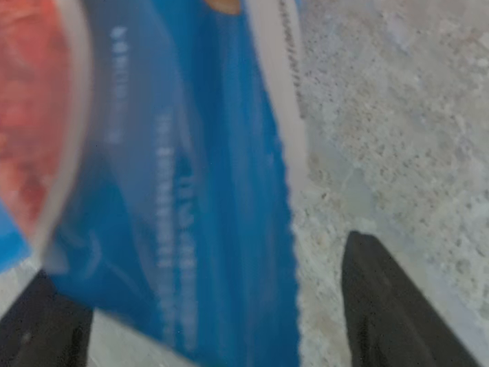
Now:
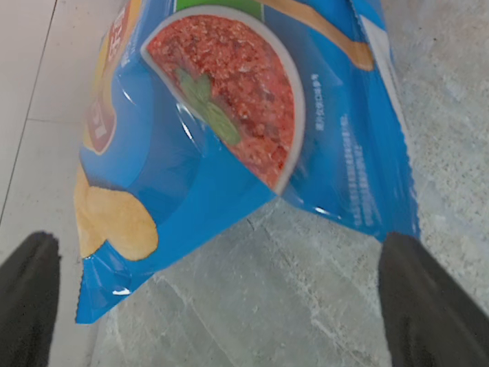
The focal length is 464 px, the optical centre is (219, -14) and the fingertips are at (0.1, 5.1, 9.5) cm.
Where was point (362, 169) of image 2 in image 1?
[188, 227]
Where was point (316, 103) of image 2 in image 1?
[113, 88]
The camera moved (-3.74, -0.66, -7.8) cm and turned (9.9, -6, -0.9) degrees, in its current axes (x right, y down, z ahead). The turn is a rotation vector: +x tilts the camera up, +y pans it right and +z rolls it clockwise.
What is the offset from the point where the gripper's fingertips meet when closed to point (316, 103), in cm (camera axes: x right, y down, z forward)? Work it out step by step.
In image 1: (113, 88)
Lens distortion: small
Without the rotation = (113, 88) rotated by (-9.9, 6, 0.9) degrees = (157, 172)
Disparity in x = 157 - 316 = -159 px
Pixels from centre = 157 - 219 = -62 px
Depth = (focal length * move right - pixels from centre * move ahead) / disparity = (464 * (-3.74) - (-62) * (-7.8)) / (-159) = (-1735.36 - 483.6) / (-159) = -2218.96 / (-159) = 14.0 cm
Right of the camera ≈ 2.9 cm
Down from the camera ≈ 3.3 cm
Offset = (right, down, depth) - fingertips = (2.9, 3.3, 14.0) - (0.1, 5.1, 9.5) = (2.8, -1.8, 4.5) cm
Would closing now pinch that exact spot? no
